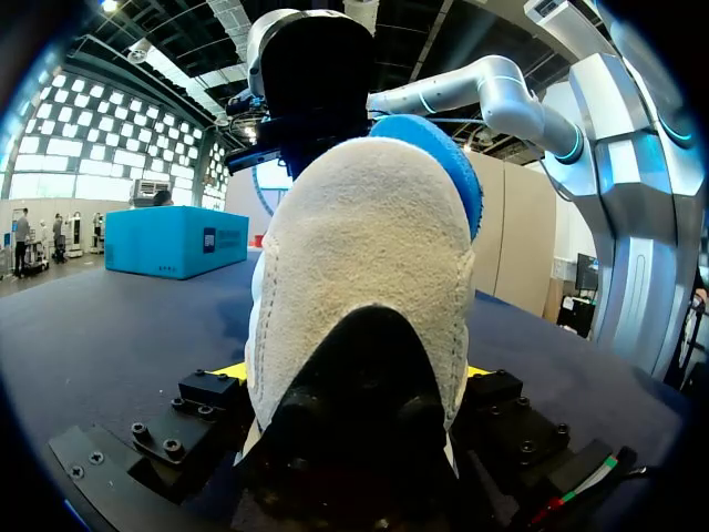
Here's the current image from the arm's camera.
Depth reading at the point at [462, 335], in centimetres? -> I'd say 6.2 cm.
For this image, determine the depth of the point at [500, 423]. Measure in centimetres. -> It's 4.6 cm away.
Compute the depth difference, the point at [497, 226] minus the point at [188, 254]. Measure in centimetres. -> Something like 172.8 cm.
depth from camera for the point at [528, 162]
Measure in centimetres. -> It's about 341.3 cm away.
